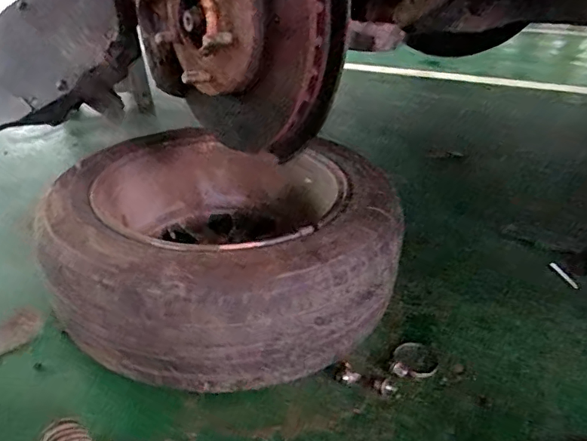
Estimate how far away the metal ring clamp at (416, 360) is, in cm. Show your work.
Edge pixels: (389, 362), (439, 362)
True size ~ 7.6 cm
Size in the image = 439 - 389 = 50 px
Focal length ~ 500 px
Depth = focal length * true size / size in the image = 500 * 7.6 / 50 = 76.0 cm
